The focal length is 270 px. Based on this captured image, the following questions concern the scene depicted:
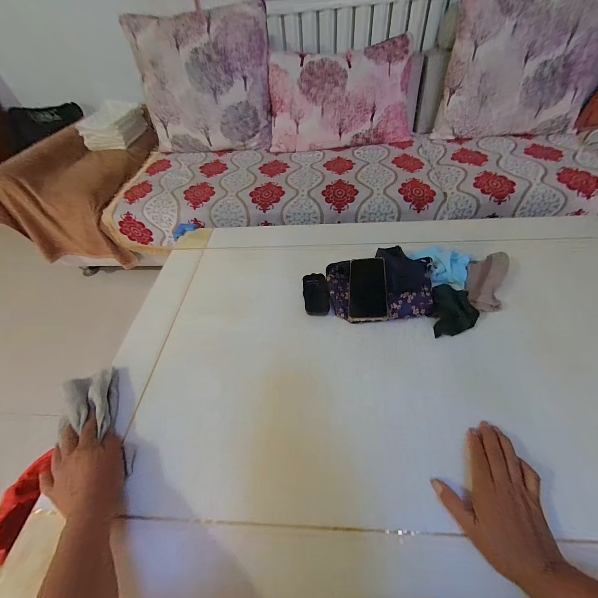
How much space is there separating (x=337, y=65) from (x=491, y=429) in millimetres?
1371

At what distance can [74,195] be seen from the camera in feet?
3.516

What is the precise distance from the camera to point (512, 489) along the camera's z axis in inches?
13.39

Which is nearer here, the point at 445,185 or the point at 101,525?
the point at 101,525

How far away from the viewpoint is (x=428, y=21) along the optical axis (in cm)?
125.1

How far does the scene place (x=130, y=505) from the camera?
36.2 cm

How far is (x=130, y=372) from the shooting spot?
51.9cm

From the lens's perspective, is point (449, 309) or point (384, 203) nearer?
point (449, 309)

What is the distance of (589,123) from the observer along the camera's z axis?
127.1cm

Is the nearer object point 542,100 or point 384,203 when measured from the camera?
point 384,203

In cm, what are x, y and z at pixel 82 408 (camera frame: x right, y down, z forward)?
(-36.2, 18.3, 45.1)

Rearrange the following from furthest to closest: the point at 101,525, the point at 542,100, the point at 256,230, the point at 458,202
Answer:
the point at 542,100 > the point at 458,202 > the point at 256,230 > the point at 101,525

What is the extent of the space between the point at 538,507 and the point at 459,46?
4.885 feet

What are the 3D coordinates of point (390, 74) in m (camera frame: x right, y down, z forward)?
(0.390, -0.961, 1.152)

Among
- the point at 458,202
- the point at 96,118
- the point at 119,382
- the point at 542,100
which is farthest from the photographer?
the point at 96,118

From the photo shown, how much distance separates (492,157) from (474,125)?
213 millimetres

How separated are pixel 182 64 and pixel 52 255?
102.2cm

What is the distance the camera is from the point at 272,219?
1.032m

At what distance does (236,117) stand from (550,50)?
1253 mm

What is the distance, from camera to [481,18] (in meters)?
0.990

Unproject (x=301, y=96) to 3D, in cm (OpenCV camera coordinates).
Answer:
(1.1, -86.4, 115.1)

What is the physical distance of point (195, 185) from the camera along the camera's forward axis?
1122 mm

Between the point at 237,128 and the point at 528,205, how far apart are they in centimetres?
123.9
